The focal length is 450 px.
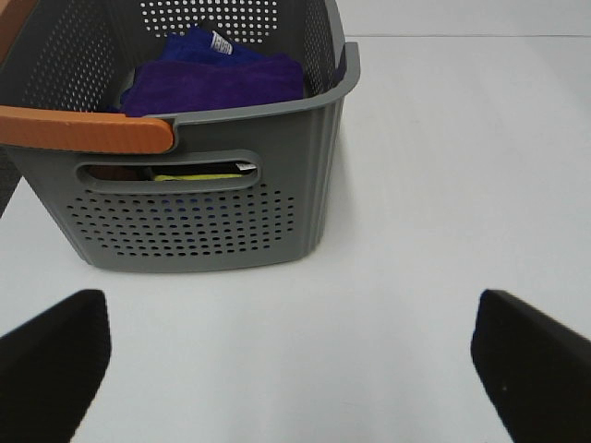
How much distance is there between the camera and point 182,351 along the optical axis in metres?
0.364

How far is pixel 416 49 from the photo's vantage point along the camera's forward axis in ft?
2.134

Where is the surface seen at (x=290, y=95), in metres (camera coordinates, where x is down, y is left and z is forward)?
(-0.112, 0.004, 0.481)

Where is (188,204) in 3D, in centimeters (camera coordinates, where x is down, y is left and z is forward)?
(0.2, 7.6, 32.9)

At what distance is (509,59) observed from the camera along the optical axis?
24.91 inches

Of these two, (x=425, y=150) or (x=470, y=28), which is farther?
(x=470, y=28)

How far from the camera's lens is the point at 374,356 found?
0.362m

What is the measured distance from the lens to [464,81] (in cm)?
60.0

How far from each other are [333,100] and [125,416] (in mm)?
268

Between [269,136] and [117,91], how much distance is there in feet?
1.094

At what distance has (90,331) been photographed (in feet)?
0.359

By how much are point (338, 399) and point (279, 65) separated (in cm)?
34.3

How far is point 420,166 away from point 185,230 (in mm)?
273

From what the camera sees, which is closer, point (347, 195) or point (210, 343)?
point (210, 343)

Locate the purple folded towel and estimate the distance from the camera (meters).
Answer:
(217, 82), 0.463 meters

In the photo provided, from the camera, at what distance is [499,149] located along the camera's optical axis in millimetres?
517

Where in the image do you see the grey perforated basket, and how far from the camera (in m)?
(204, 197), 0.324 m

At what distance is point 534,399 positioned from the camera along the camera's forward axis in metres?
0.096

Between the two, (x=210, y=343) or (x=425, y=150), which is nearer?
(x=210, y=343)
